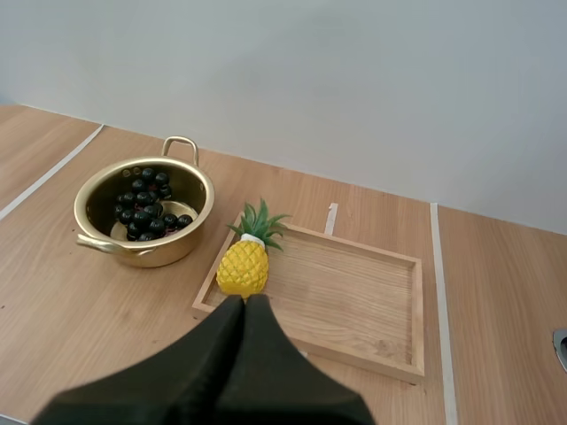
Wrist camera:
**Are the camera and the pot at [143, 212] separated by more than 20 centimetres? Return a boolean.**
True

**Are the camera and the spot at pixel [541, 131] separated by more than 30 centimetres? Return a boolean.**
True

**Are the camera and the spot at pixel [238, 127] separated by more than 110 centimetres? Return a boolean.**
False

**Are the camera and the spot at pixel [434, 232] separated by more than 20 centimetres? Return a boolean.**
True

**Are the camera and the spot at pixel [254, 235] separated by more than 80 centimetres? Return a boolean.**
False

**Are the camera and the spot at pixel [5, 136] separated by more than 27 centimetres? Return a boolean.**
True

